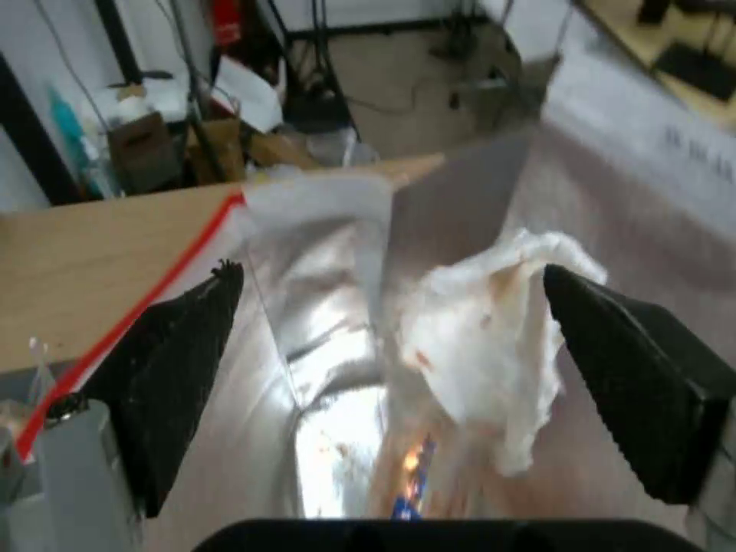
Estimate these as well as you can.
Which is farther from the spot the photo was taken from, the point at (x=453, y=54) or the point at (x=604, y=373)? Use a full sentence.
Between the point at (x=453, y=54) and the point at (x=604, y=373), the greater distance from the camera belongs to the point at (x=453, y=54).
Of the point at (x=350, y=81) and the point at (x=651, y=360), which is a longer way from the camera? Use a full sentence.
Measured from the camera, the farther of the point at (x=350, y=81) and the point at (x=651, y=360) is the point at (x=350, y=81).
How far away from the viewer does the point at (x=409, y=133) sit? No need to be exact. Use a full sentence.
From the viewpoint of this photo, the point at (x=409, y=133) is 222 centimeters away.
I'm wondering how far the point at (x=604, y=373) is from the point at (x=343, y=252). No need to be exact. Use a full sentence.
Between the point at (x=343, y=252) and the point at (x=604, y=373), the distance is 21 centimeters.
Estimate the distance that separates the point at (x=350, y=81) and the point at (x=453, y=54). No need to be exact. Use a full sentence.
The point at (x=350, y=81) and the point at (x=453, y=54) are 81 centimeters apart.
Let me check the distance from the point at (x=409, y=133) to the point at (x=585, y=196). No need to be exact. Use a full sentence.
The vector from the point at (x=409, y=133) to the point at (x=585, y=196) has a length of 205 centimeters.
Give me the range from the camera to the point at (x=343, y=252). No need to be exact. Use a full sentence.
The camera depth at the point at (x=343, y=252) is 29 centimeters.
